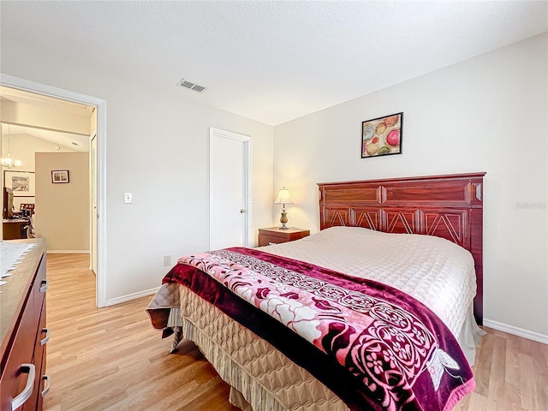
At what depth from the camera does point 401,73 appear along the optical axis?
2436 mm

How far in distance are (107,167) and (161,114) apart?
852 mm

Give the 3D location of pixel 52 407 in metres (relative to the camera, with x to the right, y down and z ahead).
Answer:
(-1.15, 1.04, 1.27)

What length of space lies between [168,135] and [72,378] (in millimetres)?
2347

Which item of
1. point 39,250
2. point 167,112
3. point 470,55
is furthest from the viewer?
point 167,112

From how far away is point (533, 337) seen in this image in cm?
191

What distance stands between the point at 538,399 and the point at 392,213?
1571 mm

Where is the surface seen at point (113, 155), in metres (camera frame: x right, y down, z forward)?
(-1.64, -0.51, 2.52)

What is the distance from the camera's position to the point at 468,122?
7.23ft

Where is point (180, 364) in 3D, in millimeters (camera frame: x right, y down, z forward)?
(-616, 1044, 1617)

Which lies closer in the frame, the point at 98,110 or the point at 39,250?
the point at 39,250

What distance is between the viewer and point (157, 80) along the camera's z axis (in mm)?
2602

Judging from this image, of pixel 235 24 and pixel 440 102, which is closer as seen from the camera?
pixel 235 24

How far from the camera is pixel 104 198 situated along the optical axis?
247cm

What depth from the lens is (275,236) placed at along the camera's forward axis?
3.34 meters

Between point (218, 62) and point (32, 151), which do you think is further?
point (32, 151)

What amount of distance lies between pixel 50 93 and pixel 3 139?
649 cm

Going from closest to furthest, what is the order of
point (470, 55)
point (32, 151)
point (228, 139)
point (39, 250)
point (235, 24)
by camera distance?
point (39, 250)
point (235, 24)
point (470, 55)
point (228, 139)
point (32, 151)

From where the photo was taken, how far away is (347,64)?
90.3 inches

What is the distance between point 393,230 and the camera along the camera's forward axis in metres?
2.55

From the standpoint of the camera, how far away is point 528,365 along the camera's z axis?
161 centimetres

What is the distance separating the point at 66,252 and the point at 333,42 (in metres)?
5.93

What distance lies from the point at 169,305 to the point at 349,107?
112 inches
